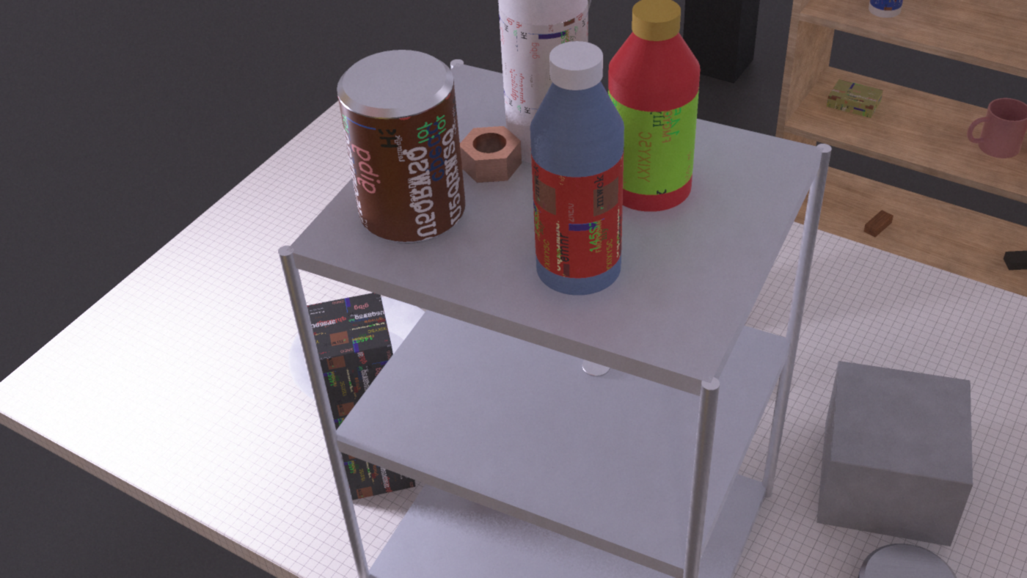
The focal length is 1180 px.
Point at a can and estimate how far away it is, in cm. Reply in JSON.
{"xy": [403, 144], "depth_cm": 73.7}
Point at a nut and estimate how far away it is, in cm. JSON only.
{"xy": [491, 154], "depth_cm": 83.2}
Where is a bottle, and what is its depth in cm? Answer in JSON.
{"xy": [656, 107], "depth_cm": 75.1}
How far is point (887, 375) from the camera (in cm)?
111.3
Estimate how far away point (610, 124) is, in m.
0.680
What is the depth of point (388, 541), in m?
1.099
